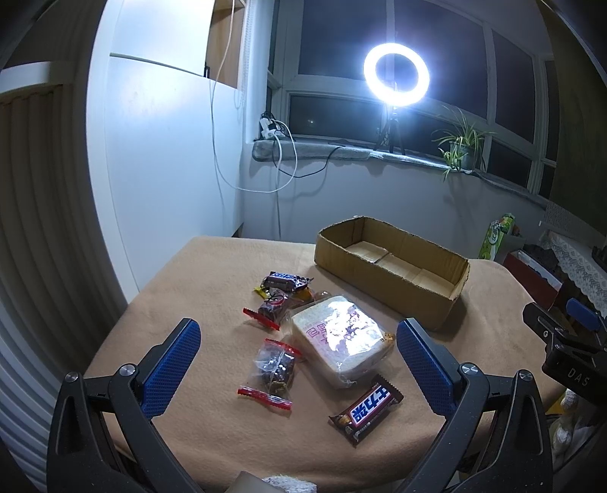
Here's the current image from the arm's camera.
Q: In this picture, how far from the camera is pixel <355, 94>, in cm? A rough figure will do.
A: 126 cm
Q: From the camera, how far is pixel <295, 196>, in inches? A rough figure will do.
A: 34 in
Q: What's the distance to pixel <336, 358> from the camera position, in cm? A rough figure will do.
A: 21 cm
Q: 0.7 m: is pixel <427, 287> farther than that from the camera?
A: no
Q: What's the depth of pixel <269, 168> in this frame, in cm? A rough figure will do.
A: 82 cm
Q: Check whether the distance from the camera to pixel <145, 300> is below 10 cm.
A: no
